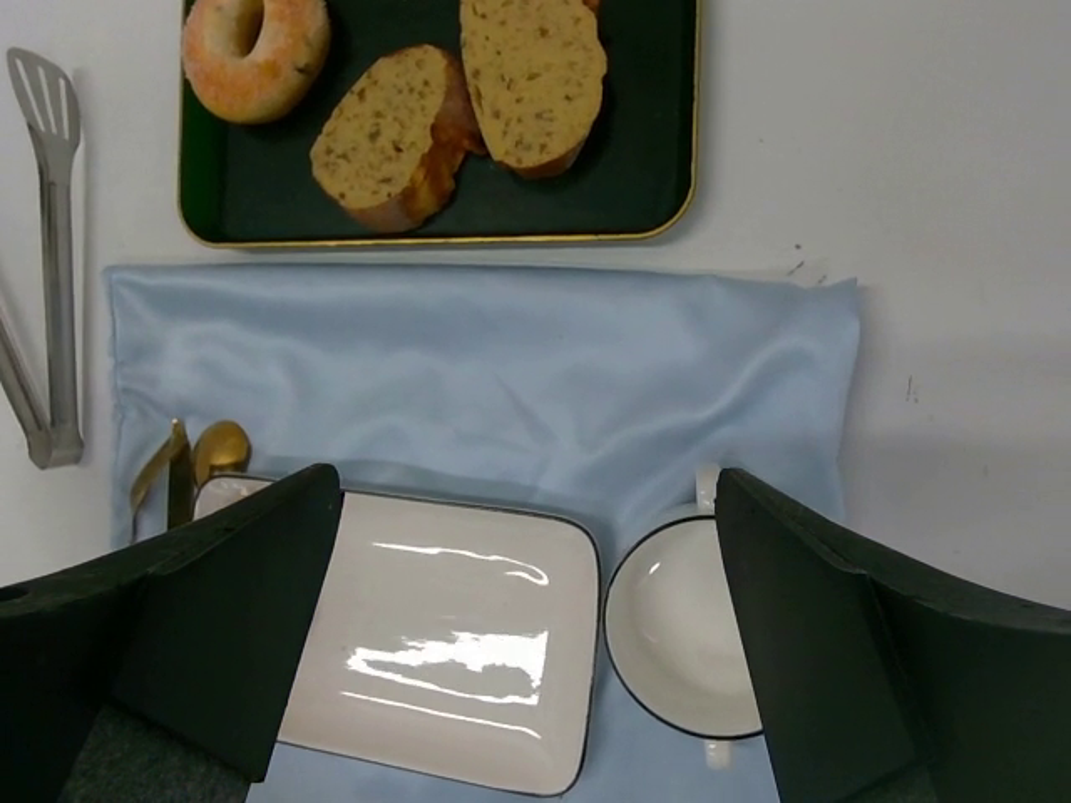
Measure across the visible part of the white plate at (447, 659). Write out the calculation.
Actual size ≈ 15.2 cm
Edges: (425, 771), (482, 509)
Size in the image = sqrt((482 - 425)^2 + (771 - 509)^2) = 268 px
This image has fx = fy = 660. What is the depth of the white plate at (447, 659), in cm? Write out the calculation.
Depth = focal length * actual size / size in the image = 660 * 15.2 / 268 = 37.4 cm
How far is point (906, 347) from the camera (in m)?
0.335
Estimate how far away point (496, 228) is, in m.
0.380
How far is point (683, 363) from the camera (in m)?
0.345
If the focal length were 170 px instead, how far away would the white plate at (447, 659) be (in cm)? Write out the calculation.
Depth = focal length * actual size / size in the image = 170 * 15.2 / 268 = 9.6 cm
